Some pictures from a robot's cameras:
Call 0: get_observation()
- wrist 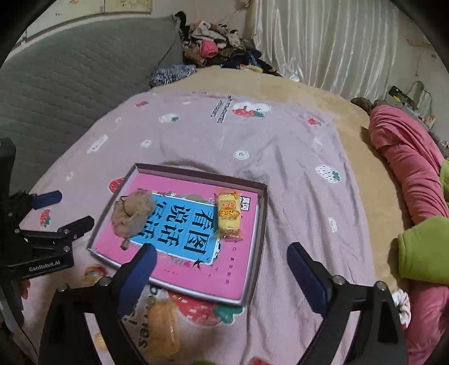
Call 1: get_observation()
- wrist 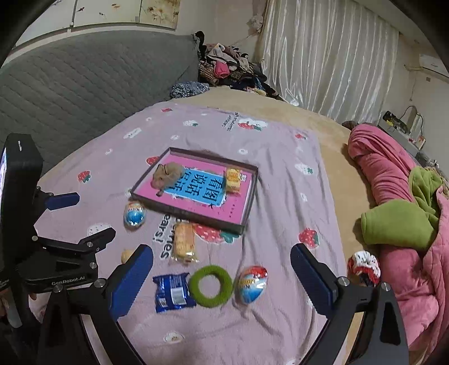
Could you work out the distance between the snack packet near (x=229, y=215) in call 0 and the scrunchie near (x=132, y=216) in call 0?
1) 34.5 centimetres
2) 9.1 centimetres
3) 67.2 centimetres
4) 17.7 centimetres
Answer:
4)
